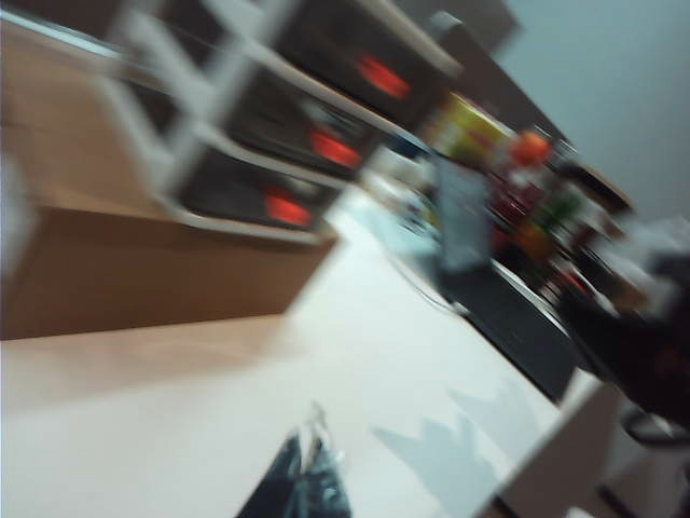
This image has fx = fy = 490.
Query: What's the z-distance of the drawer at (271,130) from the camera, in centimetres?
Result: roughly 27.9 cm
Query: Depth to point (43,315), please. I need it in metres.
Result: roughly 0.270 m
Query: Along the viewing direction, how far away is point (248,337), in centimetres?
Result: roughly 39.2 cm
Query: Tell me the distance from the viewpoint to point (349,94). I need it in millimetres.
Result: roughly 294 mm
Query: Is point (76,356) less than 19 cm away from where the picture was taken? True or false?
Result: false
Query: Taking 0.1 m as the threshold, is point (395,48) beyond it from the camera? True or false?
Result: true
